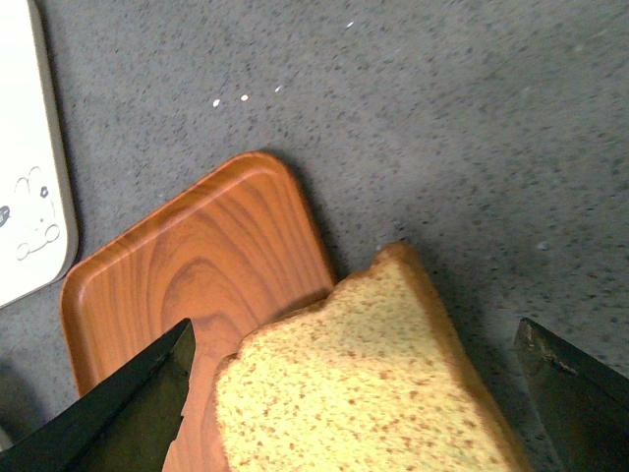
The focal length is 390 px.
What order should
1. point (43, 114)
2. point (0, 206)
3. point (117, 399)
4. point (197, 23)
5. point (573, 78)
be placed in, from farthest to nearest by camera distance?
point (0, 206) > point (43, 114) > point (197, 23) > point (573, 78) > point (117, 399)

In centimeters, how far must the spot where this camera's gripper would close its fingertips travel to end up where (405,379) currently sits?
5.9

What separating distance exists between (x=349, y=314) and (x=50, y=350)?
28.6 cm

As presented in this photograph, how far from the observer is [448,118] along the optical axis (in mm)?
172

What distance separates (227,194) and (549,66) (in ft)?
0.549

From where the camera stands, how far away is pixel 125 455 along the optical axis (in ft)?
0.233

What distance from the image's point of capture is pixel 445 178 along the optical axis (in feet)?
0.562

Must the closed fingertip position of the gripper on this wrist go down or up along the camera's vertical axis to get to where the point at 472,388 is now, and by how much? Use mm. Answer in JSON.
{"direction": "down", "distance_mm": 29}

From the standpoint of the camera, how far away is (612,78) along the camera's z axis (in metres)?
0.144

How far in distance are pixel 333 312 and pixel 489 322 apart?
6.5 centimetres

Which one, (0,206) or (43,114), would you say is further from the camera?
(0,206)

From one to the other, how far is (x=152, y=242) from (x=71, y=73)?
0.601ft

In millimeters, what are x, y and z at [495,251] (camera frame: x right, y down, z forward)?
(75, 4, 161)

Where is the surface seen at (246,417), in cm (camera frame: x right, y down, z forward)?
(-3.4, 8.7, 19.2)

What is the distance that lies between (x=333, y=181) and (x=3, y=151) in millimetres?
349

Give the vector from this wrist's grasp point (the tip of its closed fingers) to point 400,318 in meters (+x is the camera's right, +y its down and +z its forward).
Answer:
(0.024, 0.006, 0.045)

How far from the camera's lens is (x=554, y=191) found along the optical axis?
15.1cm

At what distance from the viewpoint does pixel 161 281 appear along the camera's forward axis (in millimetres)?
253

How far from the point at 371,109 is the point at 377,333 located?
0.351ft

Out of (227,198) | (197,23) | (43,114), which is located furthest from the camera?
(43,114)

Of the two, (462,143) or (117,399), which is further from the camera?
(462,143)

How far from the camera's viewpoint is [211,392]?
8.96 inches

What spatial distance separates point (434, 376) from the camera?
13.9 cm

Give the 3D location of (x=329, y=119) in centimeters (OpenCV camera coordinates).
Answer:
(0.8, -6.2, 20.1)

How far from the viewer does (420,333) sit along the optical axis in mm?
141

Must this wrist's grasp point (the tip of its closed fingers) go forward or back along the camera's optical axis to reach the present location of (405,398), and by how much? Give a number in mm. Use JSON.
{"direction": "forward", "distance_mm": 45}

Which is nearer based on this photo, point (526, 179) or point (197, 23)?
point (526, 179)
